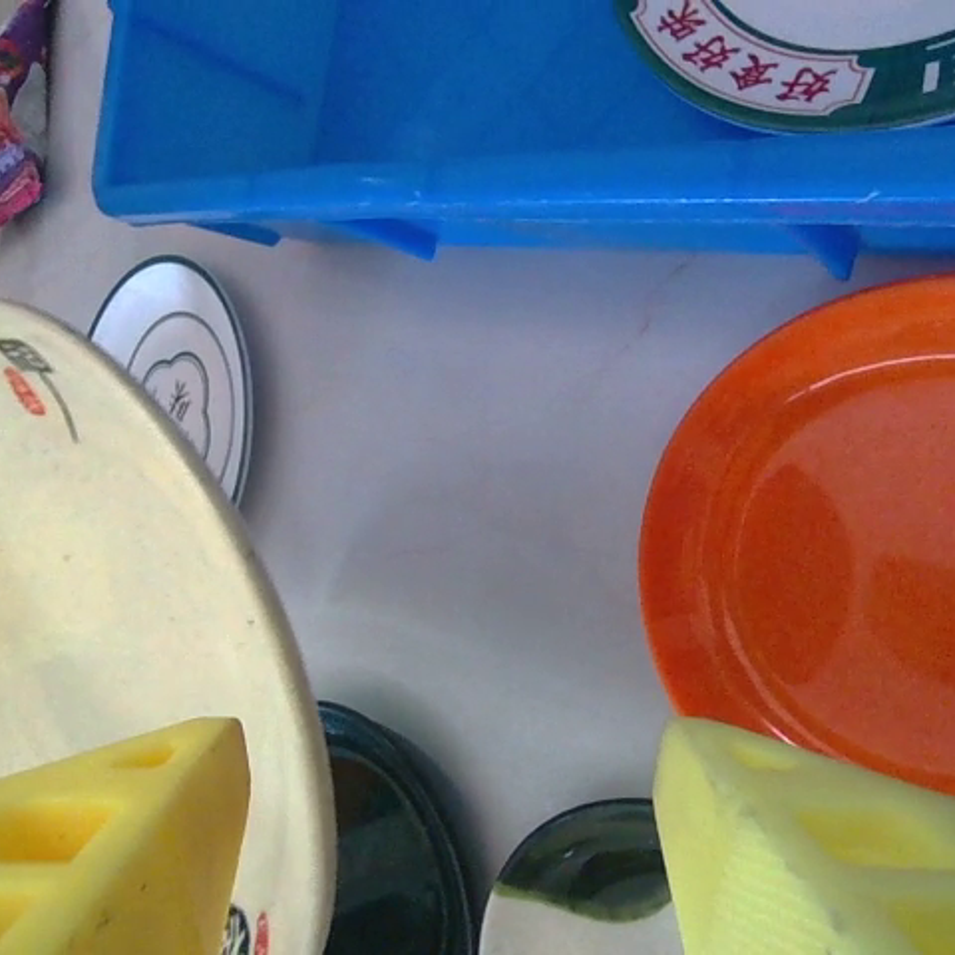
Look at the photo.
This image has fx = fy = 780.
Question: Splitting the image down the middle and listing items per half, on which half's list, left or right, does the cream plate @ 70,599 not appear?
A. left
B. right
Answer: B. right

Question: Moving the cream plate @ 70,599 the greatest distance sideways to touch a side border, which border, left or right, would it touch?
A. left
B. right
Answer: B. right

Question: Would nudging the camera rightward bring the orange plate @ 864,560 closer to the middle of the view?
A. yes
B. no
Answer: A. yes

